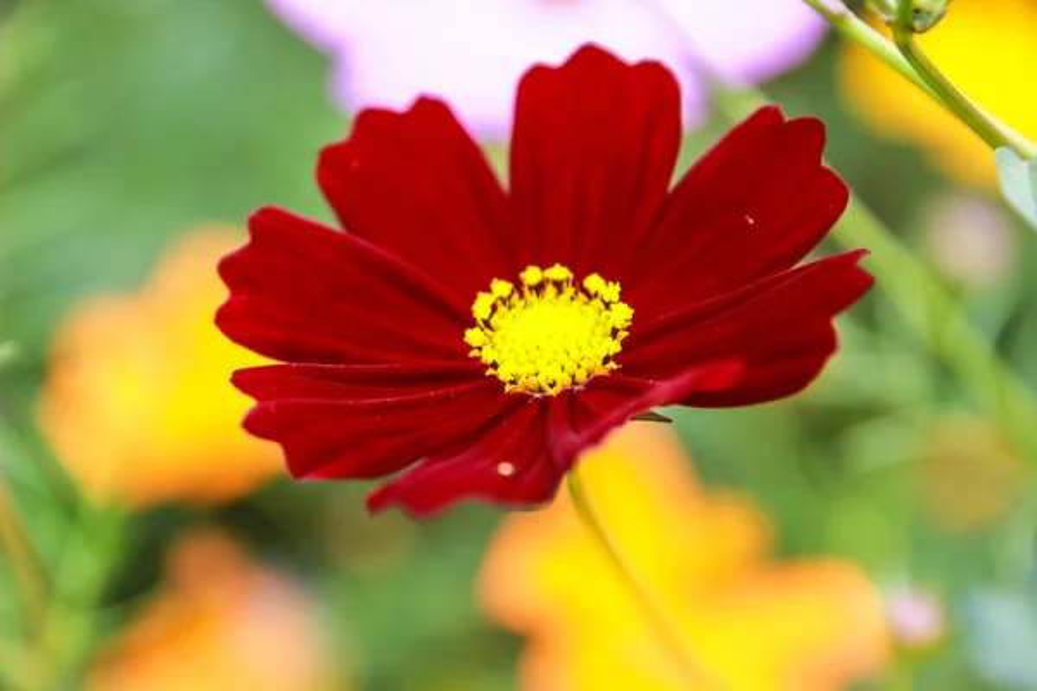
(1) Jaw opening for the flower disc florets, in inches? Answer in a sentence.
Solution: The true width of the flower disc florets is 0.6 inches.
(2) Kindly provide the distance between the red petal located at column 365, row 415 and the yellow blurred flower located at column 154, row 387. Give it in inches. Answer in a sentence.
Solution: In the real scene, the red petal located at column 365, row 415 and the yellow blurred flower located at column 154, row 387 are separated by 5.4 inches, point to point.
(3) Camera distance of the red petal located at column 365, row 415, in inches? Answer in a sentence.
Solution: From the viewpoint of this photo, the red petal located at column 365, row 415 is 7.5 inches away.
